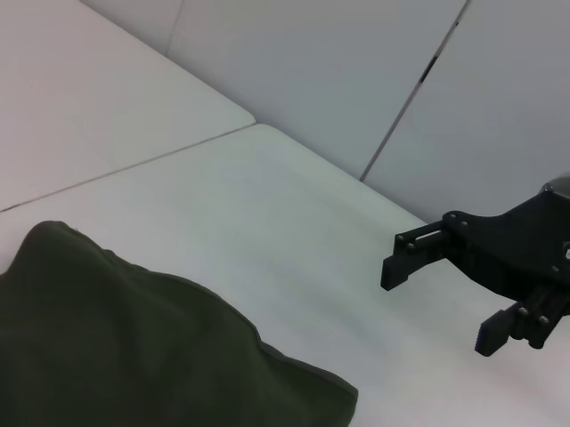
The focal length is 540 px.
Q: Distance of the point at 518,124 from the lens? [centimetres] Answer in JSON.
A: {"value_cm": 70.2}
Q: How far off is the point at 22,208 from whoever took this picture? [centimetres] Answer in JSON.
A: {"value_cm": 45.0}
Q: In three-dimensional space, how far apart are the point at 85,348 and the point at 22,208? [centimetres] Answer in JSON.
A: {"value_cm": 15.1}
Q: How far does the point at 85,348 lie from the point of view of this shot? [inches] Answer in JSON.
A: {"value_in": 14.3}
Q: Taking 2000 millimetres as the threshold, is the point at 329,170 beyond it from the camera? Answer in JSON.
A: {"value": false}
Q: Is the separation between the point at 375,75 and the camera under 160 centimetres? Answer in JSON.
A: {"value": true}
